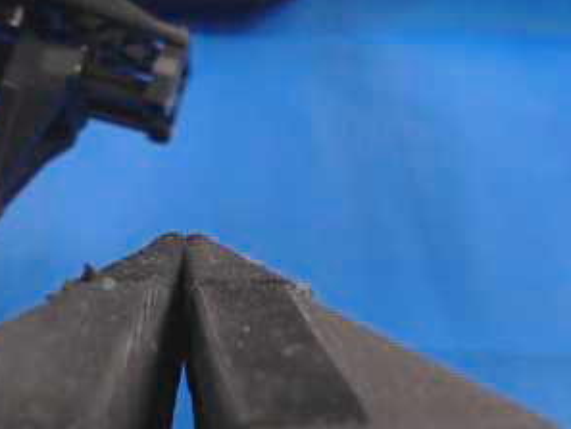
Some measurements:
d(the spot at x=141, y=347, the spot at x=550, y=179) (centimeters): 58.9
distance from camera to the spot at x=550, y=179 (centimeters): 65.8
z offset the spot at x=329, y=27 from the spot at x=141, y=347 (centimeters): 67.3
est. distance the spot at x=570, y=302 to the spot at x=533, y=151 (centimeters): 12.1
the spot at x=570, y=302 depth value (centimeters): 58.3
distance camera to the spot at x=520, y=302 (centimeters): 57.9
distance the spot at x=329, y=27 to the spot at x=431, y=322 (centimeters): 26.3
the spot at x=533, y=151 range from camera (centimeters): 67.7
